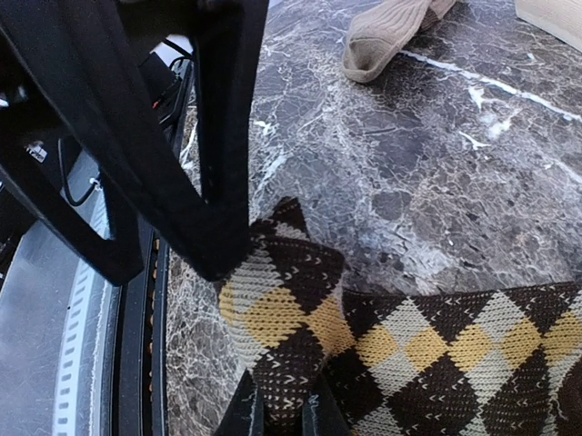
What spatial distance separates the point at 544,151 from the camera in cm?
9.9

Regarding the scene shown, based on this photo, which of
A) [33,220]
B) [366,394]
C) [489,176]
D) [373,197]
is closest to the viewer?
[366,394]

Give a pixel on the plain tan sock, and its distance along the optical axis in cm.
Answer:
(386,32), 15.9 cm

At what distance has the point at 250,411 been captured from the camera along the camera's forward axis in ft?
0.212

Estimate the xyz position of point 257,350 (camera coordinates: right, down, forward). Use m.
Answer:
(-0.006, 0.033, 0.074)

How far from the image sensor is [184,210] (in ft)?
0.207

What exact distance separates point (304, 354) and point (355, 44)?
183 millimetres

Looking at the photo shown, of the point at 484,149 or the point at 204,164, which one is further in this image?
the point at 484,149

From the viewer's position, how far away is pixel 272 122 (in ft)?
0.700

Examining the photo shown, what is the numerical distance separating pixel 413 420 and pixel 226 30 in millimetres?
121

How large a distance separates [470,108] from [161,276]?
0.198 m

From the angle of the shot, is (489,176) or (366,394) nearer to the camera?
(366,394)

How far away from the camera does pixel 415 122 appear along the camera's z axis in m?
0.146

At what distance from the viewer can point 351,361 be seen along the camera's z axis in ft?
0.308

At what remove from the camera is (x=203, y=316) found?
144 millimetres

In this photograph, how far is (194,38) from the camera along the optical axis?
7.0 cm

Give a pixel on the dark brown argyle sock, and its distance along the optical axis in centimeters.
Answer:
[301,309], 7.8 centimeters

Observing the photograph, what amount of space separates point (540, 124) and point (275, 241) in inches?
5.23

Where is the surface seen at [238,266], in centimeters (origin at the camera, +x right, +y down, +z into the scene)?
(-1.2, 1.3, 8.3)
